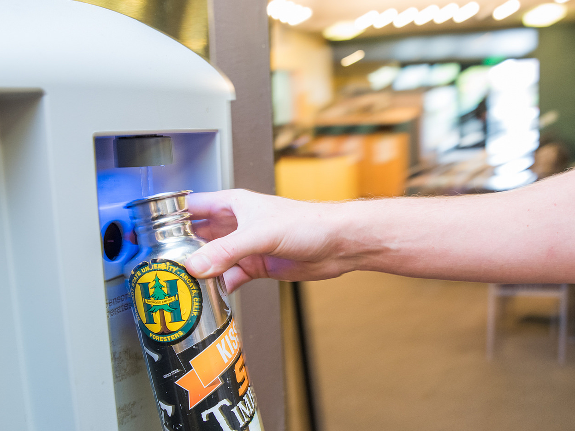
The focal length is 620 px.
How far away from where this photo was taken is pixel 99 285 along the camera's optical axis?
60 cm

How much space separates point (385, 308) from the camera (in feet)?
14.1

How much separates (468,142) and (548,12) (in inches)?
77.8

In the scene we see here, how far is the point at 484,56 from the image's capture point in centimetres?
844

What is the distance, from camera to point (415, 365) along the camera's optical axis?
3227 millimetres

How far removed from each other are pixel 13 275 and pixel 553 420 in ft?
8.37

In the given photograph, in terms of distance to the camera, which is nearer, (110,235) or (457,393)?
(110,235)

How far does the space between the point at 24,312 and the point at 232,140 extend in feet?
1.51

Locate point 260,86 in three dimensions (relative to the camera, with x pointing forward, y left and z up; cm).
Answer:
(103, 4, 21)

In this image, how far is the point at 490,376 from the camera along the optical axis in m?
3.03

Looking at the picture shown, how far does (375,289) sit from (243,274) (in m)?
4.13

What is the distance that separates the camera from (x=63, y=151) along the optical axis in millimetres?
564

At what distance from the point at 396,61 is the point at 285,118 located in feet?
6.93

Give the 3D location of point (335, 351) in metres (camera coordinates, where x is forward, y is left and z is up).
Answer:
(3.52, -0.28, -0.78)

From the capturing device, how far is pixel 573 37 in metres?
7.89

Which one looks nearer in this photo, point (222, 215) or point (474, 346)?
point (222, 215)

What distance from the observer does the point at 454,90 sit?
8679 mm

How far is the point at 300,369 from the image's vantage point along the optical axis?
2.11 m

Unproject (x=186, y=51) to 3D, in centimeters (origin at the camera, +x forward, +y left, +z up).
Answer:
(74, 12, 19)

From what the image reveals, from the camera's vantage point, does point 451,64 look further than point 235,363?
Yes

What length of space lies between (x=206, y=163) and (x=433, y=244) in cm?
30

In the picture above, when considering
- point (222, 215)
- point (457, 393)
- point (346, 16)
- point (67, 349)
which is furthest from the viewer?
point (346, 16)

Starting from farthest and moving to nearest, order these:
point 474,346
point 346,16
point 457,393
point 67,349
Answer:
1. point 346,16
2. point 474,346
3. point 457,393
4. point 67,349
